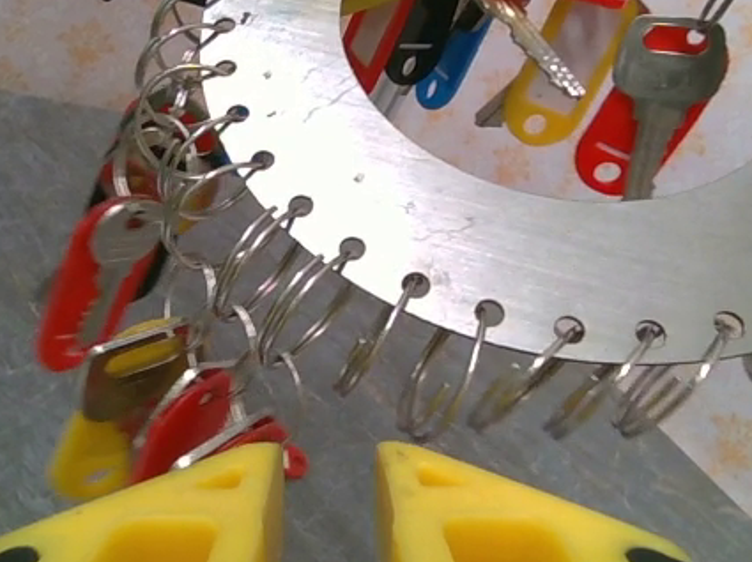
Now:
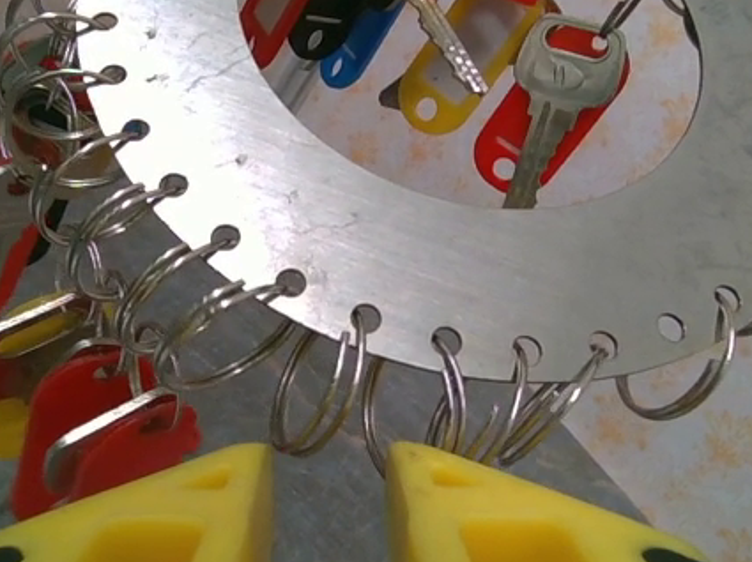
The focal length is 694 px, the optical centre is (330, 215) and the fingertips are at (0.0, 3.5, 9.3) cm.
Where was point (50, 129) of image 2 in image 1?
[174, 167]
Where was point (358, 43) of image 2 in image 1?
[449, 64]
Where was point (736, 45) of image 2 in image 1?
out of view
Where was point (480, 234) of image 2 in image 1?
[594, 227]
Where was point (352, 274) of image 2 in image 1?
[473, 274]
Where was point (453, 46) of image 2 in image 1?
[547, 56]
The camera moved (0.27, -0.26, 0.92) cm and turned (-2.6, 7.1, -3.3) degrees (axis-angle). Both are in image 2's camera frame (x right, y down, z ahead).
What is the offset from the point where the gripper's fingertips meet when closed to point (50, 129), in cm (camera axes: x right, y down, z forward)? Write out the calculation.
In image 1: (174, 167)
Lens distortion: small
With the camera's turn undone = (174, 167) rotated by (2.6, -7.1, 3.3) degrees = (84, 121)
Disparity in x = 84 - 50 = 34 px
Pixels from centre = 84 - 330 = -246 px
Depth = (focal length * move right - pixels from centre * move ahead) / disparity = (694 * 0.27 - (-246) * 0.92) / 34 = (187.38 - (-226.32)) / 34 = 413.7 / 34 = 12.2 cm
Right of the camera = (x - centre x) * depth / focal length = (50 - 330) * 12.2 / 694 = -4.9 cm
Down from the camera = (y - centre y) * depth / focal length = (129 - 215) * 12.2 / 694 = -1.5 cm
Offset = (right, down, depth) - fingertips = (-4.9, -1.5, 12.2) - (0.0, 3.5, 9.3) = (-4.9, -5.0, 2.9) cm
If I closed now, would that point be between the fingertips? no
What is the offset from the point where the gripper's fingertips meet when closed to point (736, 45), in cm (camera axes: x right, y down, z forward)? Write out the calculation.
In image 1: out of view, so can't triangulate
Depth ≈ 12.9 cm
Right of the camera = (x - centre x) * depth / focal length = (736 - 330) * 12.9 / 694 = 7.5 cm
Down from the camera = (y - centre y) * depth / focal length = (45 - 215) * 12.9 / 694 = -3.2 cm
Offset = (right, down, depth) - fingertips = (7.5, -3.2, 12.9) - (0.0, 3.5, 9.3) = (7.5, -6.7, 3.6) cm
If I closed now, would that point be between the fingertips? no
